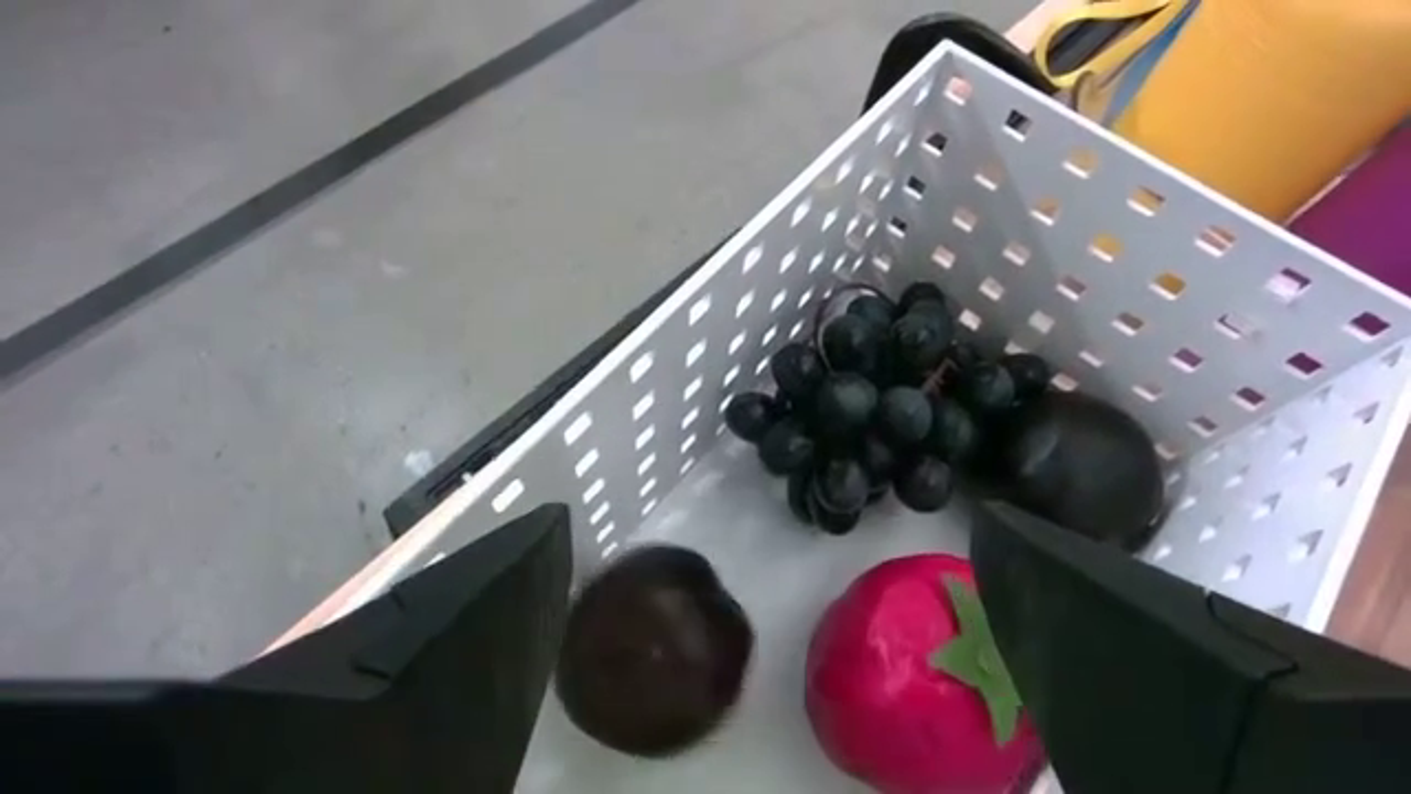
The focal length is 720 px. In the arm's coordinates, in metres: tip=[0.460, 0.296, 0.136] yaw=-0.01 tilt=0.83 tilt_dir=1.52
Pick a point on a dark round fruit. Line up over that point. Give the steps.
Dark round fruit: pixel (658, 636)
Where the gripper would land: (733, 636)
Error right in the image: about -0.020 m
Error up in the image: about 0.000 m
Image right, in the arm's axes = (cos(yaw), sin(yaw)) = (cos(-0.01), sin(-0.01)) = (1.000, -0.010)
Image up, in the arm's axes = (-sin(yaw), cos(yaw)) = (0.010, 1.000)
Move = error right * image right + error up * image up = -0.020 * (1.000, -0.010) + 0.000 * (0.010, 1.000) = (-0.020, 0.000) m
Target = tip + move = (0.460, 0.296) + (-0.020, 0.000) = (0.440, 0.296) m
Length of the move = sqrt((-0.020)^2 + 0.000^2) = 0.02000 m
Lined up already (within 0.02 m)? 0.02000 >= 0.02, so no
